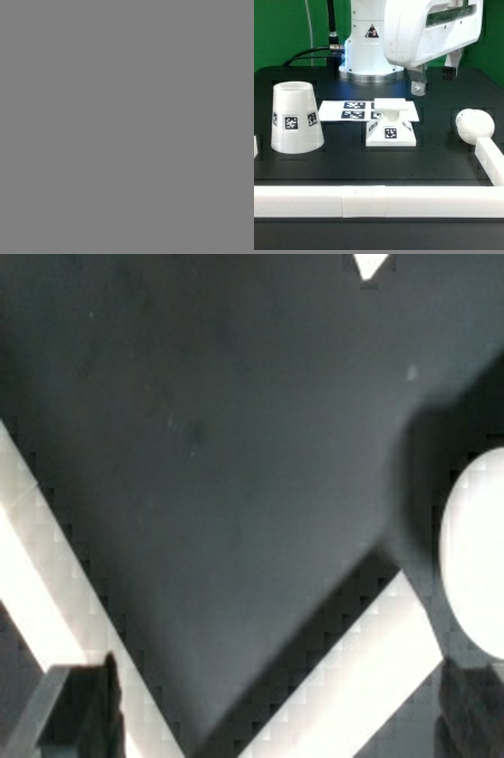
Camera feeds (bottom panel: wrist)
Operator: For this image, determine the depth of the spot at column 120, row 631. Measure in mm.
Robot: 215 mm
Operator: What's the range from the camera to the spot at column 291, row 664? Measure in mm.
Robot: 224 mm
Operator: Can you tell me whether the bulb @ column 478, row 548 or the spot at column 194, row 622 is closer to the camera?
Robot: the bulb @ column 478, row 548
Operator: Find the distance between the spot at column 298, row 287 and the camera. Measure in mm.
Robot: 187 mm
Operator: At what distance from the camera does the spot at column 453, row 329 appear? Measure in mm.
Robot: 193 mm
